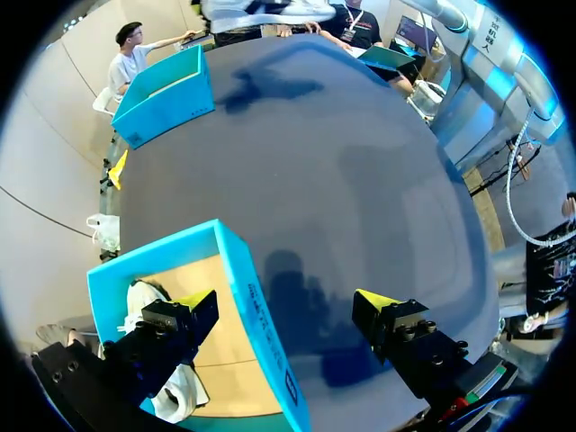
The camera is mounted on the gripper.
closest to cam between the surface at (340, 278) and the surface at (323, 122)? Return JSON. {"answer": "surface at (340, 278)"}
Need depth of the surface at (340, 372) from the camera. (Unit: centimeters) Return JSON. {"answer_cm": 26.4}
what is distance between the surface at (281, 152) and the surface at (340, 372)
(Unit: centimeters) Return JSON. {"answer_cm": 47.6}
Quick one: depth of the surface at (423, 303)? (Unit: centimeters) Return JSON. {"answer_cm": 29.8}
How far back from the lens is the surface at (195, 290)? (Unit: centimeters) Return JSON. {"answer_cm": 31.4}
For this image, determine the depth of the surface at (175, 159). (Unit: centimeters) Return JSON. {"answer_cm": 41.4}
